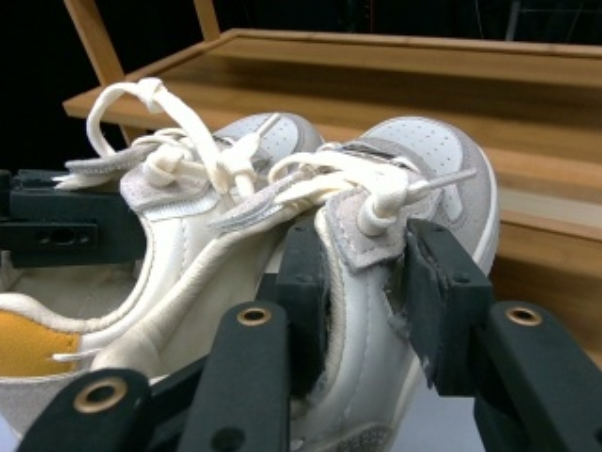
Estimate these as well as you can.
- the spot at pixel (172, 402) camera range (cm): 6.5
- farther from camera (the spot at pixel (503, 98) vs the spot at pixel (362, 371)): spot at pixel (503, 98)
- the spot at pixel (399, 234) depth (cm): 9.5
- camera range to the spot at pixel (591, 189) (cm): 17.4
